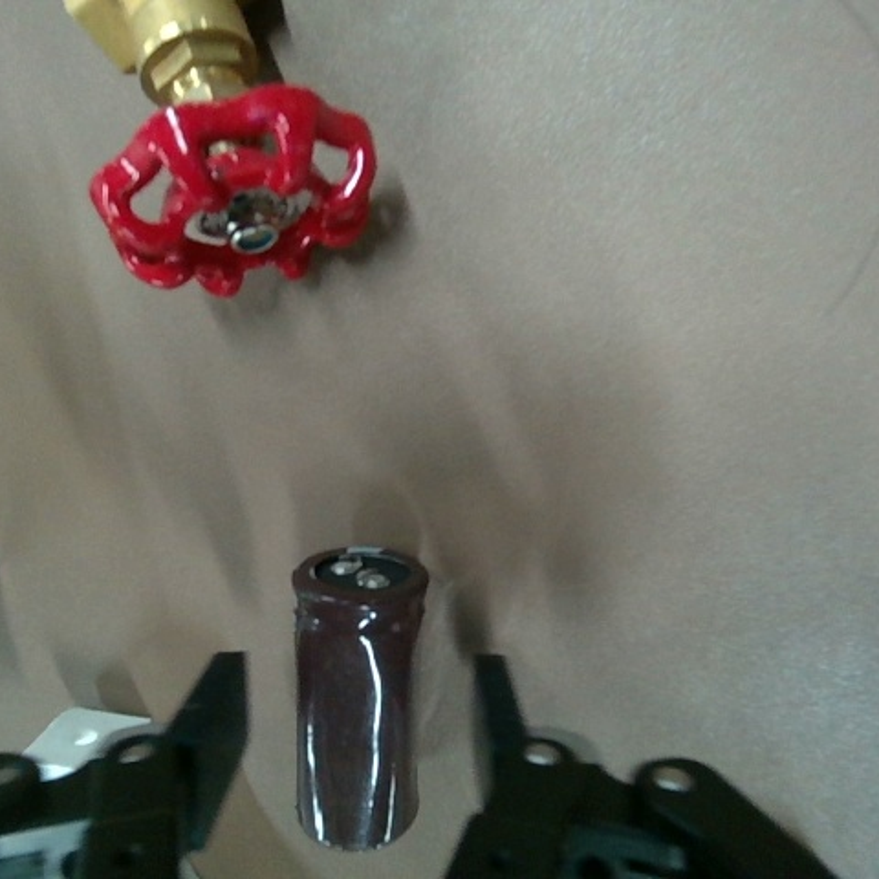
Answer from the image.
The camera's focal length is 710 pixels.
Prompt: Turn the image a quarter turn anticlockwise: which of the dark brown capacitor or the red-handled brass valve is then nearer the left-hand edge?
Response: The red-handled brass valve.

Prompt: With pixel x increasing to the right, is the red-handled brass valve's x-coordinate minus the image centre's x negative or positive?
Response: Negative.

